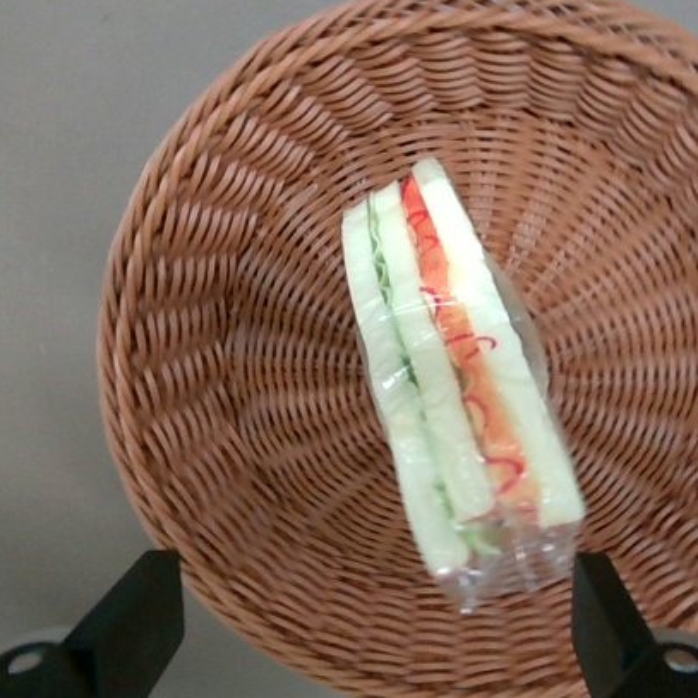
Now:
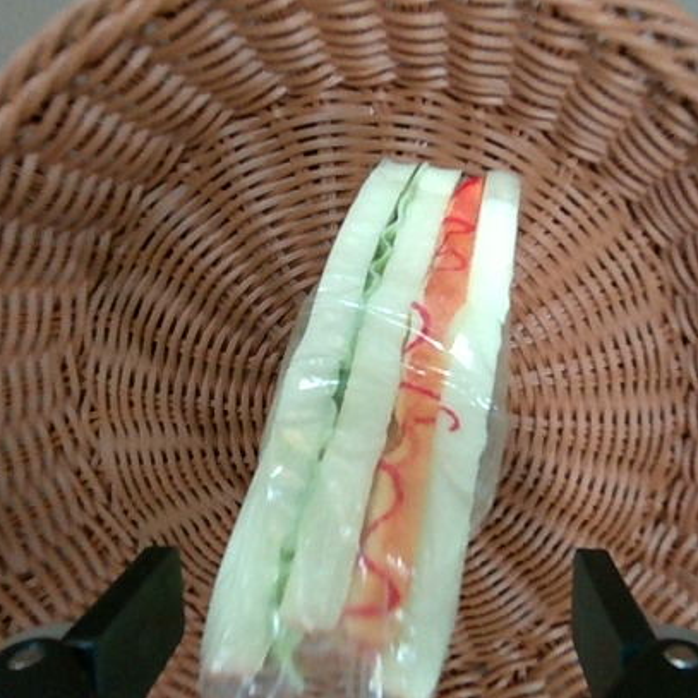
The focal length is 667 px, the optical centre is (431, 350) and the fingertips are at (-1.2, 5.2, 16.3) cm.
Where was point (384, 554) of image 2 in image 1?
[495, 447]
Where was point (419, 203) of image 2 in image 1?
[383, 222]
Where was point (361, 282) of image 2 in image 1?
[380, 299]
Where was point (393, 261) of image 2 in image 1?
[391, 271]
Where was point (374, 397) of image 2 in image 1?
[432, 360]
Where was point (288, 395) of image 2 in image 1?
[381, 396]
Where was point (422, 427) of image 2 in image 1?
[473, 358]
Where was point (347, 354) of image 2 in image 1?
[400, 348]
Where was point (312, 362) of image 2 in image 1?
[383, 368]
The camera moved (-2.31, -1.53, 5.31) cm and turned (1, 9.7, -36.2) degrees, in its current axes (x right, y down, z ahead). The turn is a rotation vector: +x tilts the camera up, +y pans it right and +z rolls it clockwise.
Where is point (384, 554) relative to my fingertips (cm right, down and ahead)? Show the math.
Match in image 1: (495, 447)
Lens distortion: small
Corrected for the turn = (495, 447) rotated by (-1, -9.7, 36.2) degrees = (315, 443)
Parallax in y = 443 - 554 = -111 px
Pixels from centre = 443 - 350 = 93 px
Depth = (focal length * move down - pixels from centre * move ahead) / parallax = (667 * (-1.53) - 93 * 5.31) / (-111) = (-1020.51 - 493.83) / (-111) = -1514.34 / (-111) = 13.6 cm
Right of the camera = (x - centre x) * depth / focal length = (384 - 431) * 13.6 / 667 = -1.0 cm
Down from the camera = (y - centre y) * depth / focal length = (554 - 350) * 13.6 / 667 = 4.2 cm
From the fingertips = (right, down, depth) - fingertips = (-1.0, 4.2, 13.6) - (-1.2, 5.2, 16.3) = (0.2, -1.0, -2.7) cm
Between the fingers? maybe
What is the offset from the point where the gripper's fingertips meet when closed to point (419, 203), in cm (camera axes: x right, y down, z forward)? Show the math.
Match in image 1: (383, 222)
Lens distortion: small
Corrected for the turn = (383, 222) rotated by (-1, -9.7, 36.2) degrees = (359, 193)
Parallax in x = 359 - 419 = -60 px
Pixels from centre = 359 - 431 = -72 px
Depth = (focal length * move right - pixels from centre * move ahead) / parallax = (667 * (-2.31) - (-72) * 5.31) / (-60) = (-1540.77 - (-382.32)) / (-60) = -1158.45 / (-60) = 19.3 cm
Right of the camera = (x - centre x) * depth / focal length = (419 - 431) * 19.3 / 667 = -0.3 cm
Down from the camera = (y - centre y) * depth / focal length = (203 - 350) * 19.3 / 667 = -4.3 cm
From the fingertips = (right, down, depth) - fingertips = (-0.3, -4.3, 19.3) - (-1.2, 5.2, 16.3) = (0.9, -9.5, 3.0) cm
Between the fingers? no
